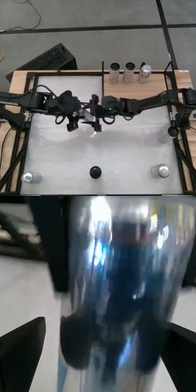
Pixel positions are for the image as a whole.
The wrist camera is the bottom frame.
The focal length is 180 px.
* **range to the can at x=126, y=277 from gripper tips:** 5.2 cm
